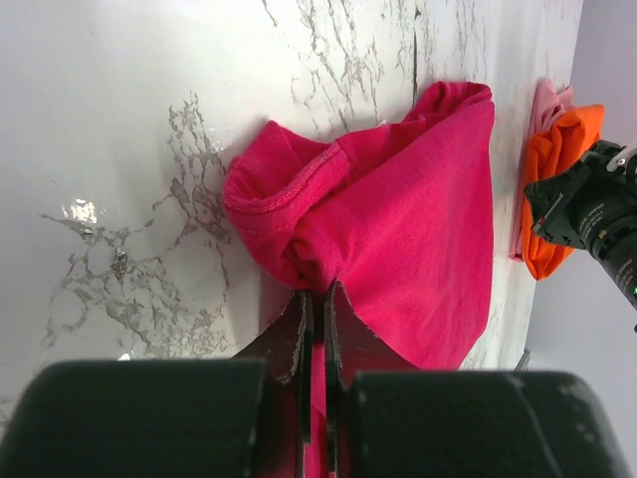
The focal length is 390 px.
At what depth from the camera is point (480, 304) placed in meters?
0.338

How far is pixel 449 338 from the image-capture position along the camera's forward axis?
0.978ft

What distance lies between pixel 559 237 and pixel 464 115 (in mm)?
207

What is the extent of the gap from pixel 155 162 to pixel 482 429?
0.117m

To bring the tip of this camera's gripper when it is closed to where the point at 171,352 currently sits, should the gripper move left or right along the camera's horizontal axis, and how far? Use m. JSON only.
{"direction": "left", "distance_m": 0.052}

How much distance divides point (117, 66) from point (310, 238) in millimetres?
78

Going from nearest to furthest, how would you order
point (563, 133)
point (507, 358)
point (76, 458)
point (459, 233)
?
point (76, 458)
point (459, 233)
point (563, 133)
point (507, 358)

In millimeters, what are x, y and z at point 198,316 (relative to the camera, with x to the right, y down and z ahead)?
(-46, 28, 144)

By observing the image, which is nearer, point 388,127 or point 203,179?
point 203,179

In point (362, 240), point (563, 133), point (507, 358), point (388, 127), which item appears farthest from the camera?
point (507, 358)

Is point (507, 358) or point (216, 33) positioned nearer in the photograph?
point (216, 33)

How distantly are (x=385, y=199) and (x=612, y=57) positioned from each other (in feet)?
2.188

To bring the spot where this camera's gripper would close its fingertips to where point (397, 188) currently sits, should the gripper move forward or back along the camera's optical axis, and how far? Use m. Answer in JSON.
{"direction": "forward", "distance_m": 0.033}

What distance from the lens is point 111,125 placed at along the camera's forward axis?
10.8 cm

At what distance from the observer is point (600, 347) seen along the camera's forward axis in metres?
0.738

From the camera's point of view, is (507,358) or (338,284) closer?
(338,284)

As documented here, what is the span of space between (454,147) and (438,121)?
22 mm

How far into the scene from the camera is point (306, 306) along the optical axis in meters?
0.114

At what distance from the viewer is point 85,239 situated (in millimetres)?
108

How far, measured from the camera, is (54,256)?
10.3 centimetres

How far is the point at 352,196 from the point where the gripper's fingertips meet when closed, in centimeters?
4.3

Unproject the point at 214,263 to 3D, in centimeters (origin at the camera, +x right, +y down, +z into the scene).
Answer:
(-4.1, 0.8, 14.4)

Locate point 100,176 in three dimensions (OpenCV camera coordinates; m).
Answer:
(-0.063, -0.018, 0.108)

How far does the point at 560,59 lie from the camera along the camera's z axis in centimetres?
51.9

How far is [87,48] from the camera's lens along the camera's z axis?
0.099 metres

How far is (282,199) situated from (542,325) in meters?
0.831

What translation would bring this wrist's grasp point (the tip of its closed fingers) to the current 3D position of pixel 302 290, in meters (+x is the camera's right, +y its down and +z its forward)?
(-0.006, -0.002, -0.018)
